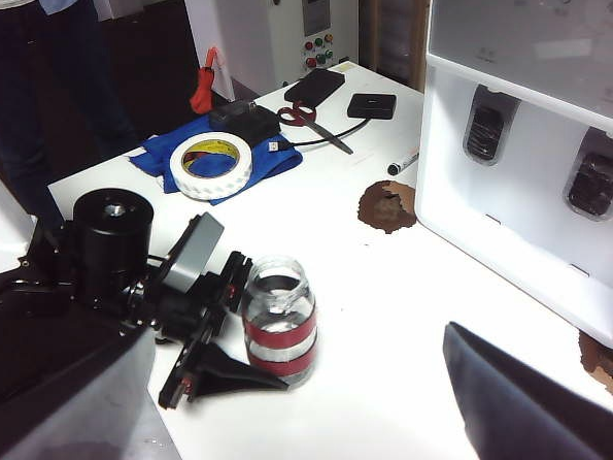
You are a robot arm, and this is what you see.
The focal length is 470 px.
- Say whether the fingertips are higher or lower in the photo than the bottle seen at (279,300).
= lower
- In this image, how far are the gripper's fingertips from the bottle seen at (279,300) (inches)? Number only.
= 10.6
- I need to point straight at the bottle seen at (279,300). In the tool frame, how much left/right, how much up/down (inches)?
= 0.1 left, 6.6 down
